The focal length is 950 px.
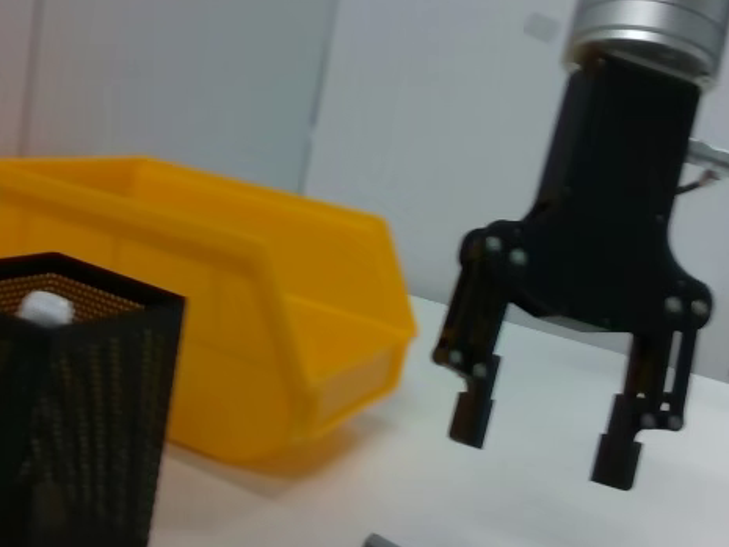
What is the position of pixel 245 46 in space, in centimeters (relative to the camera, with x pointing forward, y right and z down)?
(79.1, -9.9, -19.0)

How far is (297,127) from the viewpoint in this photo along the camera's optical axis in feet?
3.03

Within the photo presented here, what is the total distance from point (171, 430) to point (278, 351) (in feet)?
0.28

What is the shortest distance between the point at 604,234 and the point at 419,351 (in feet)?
1.40

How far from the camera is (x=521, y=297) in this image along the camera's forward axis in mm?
328

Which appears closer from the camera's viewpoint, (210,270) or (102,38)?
(210,270)

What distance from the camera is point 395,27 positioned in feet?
2.98

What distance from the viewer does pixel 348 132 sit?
0.94 m

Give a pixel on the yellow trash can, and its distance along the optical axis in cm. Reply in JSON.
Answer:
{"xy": [229, 298], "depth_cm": 45.3}

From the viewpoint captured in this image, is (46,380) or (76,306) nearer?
(46,380)

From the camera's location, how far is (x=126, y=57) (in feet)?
2.14

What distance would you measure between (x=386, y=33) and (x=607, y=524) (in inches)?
21.74

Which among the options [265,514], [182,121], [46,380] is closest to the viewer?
[46,380]

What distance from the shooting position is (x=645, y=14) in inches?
12.50

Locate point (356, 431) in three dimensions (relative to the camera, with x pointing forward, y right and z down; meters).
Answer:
(0.558, -0.005, 0.092)

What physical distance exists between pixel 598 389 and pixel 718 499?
170 mm

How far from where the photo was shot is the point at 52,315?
0.986 ft

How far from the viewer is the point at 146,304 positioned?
36.8 cm
